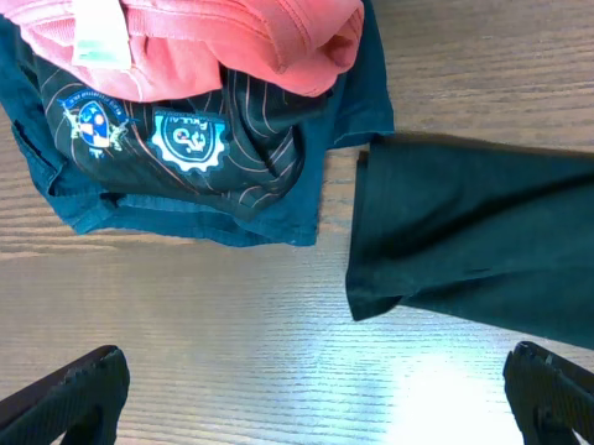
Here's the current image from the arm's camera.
[request] what's the real distance point [532, 181] to point [227, 67]
No need to be exact. Tell me briefly.
[reply] That's roughly 9 inches.
[request] what's the real distance point [593, 341] to point [588, 173]
No need to be exact. Tell me briefly.
[reply] That's roughly 5 inches.
[request] what's the real distance point [210, 189] to point [543, 357]
No need to be exact. Tell me briefly.
[reply] That's roughly 9 inches.
[request] What distance separates point [168, 299] from the camera? No need to be exact. Tell me briefly.
[reply] Roughly 14 inches from the viewpoint.
[request] From the camera's viewpoint, is point [227, 67] closer in than point [593, 341]? Answer yes or no.
[reply] yes
[request] What's the camera-distance offset of point [588, 173] beyond point [543, 357]? No need to be exact. Tell me briefly.
[reply] It's 8 inches farther away.
